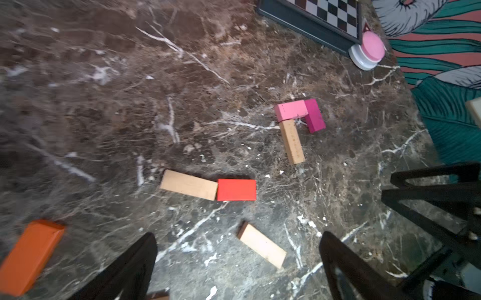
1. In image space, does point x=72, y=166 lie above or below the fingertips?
above
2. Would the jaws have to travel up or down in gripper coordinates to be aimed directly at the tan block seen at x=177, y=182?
down
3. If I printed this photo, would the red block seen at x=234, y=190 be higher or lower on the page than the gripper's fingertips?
higher
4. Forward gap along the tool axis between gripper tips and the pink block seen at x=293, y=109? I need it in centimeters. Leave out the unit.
24.7
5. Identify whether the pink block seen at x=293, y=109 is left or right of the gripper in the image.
right
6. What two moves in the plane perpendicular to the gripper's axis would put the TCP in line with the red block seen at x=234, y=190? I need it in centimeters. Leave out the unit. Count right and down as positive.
-0.2, 8.1
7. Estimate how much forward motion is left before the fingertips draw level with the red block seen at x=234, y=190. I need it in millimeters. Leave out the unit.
135
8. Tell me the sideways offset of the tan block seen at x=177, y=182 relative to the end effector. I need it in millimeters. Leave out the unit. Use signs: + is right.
-80
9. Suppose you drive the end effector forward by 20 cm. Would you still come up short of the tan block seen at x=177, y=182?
no
